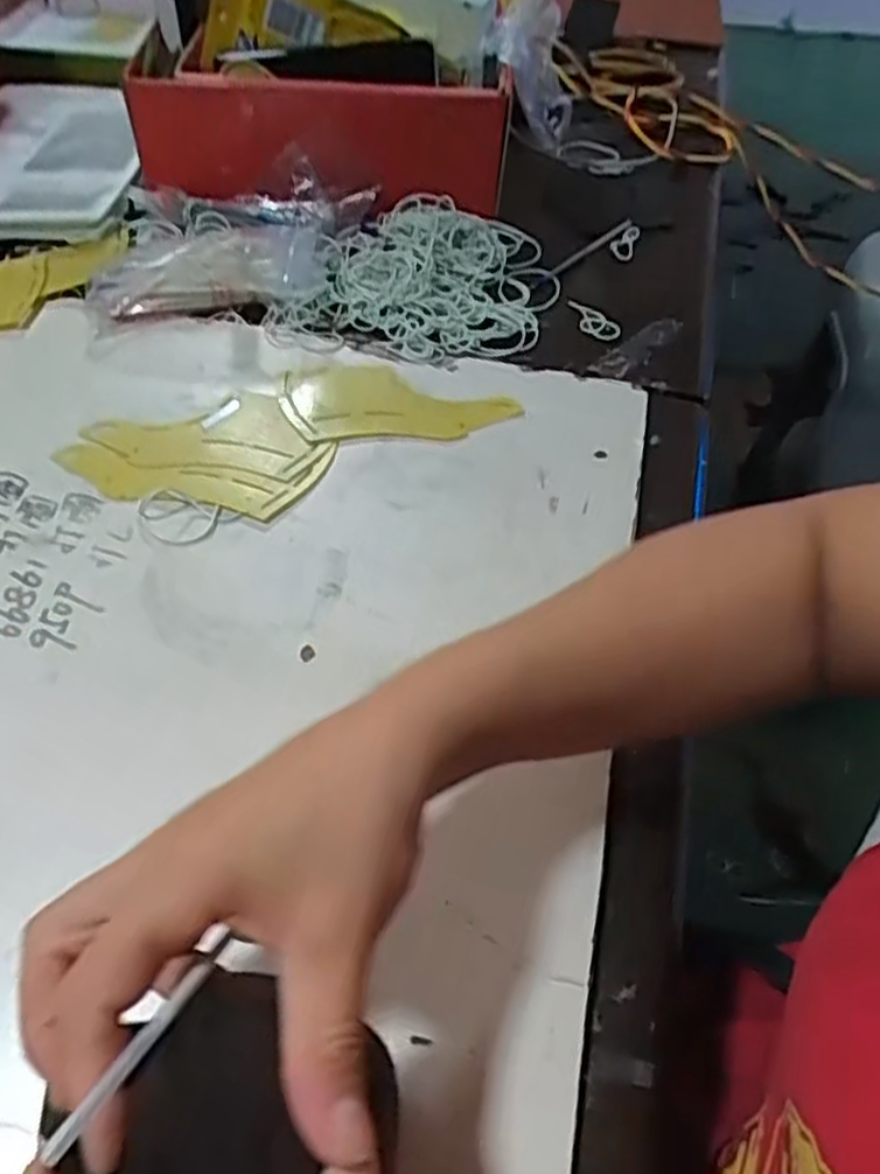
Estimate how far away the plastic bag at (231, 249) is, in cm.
60.9
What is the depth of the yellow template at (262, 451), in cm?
51.4
